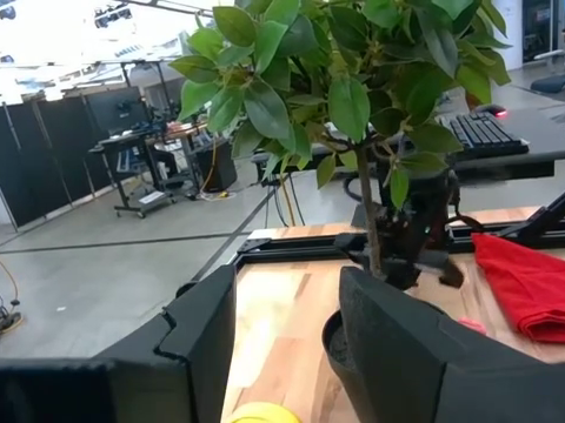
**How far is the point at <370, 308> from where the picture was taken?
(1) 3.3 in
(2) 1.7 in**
(1) 3.3 in

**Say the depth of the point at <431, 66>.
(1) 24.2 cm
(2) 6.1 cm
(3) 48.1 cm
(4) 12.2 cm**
(1) 24.2 cm

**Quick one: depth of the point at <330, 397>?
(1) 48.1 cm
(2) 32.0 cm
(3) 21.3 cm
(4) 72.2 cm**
(1) 48.1 cm

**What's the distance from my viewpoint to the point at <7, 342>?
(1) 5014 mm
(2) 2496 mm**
(2) 2496 mm

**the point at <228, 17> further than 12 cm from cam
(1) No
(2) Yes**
(2) Yes

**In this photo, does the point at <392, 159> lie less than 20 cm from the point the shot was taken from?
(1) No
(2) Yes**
(1) No

